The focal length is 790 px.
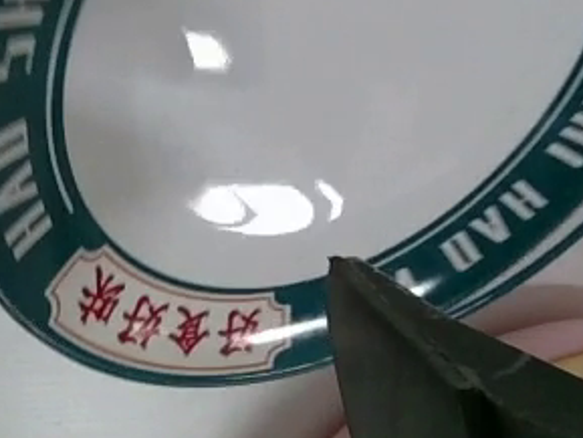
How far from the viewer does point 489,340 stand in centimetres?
10.5

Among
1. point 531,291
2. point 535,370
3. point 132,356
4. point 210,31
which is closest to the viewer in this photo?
point 535,370

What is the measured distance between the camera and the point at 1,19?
0.488 feet

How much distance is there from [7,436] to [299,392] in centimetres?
9.8

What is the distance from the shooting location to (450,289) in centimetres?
25.3

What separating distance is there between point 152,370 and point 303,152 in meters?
0.079

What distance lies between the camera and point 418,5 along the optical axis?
0.628 ft

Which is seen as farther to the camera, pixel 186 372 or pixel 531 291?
pixel 531 291

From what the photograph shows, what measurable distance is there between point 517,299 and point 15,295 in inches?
6.93

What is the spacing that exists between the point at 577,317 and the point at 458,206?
81mm

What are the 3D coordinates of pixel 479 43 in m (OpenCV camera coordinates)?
(0.047, -0.045, 0.207)

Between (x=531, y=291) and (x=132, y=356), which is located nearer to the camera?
(x=132, y=356)

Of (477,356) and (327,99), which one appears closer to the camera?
(477,356)

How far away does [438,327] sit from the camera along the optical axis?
0.354ft

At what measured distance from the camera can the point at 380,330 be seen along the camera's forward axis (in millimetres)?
118

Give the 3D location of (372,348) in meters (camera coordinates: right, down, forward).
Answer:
(0.012, 0.019, 0.122)

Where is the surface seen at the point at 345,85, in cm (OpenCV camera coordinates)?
(1.3, -3.3, 19.7)

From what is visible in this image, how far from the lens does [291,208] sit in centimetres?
21.6

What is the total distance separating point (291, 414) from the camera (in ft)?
0.914

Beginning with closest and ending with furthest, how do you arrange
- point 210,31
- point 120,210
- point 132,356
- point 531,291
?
point 210,31 < point 120,210 < point 132,356 < point 531,291

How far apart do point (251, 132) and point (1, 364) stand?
0.307 feet

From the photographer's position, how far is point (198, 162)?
19.3 cm

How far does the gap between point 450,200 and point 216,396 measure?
9.5 cm
